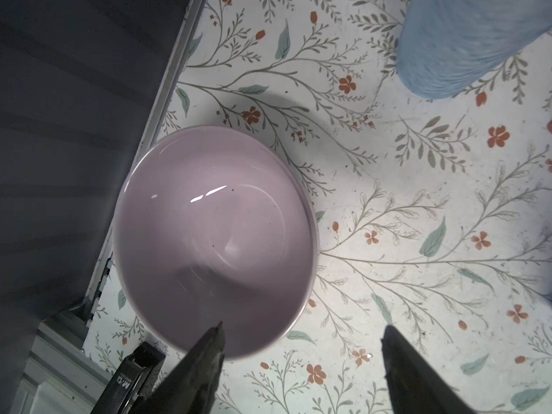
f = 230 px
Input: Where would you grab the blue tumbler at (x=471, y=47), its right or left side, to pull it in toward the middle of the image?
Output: left
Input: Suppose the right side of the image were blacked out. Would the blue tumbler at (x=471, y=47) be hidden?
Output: yes
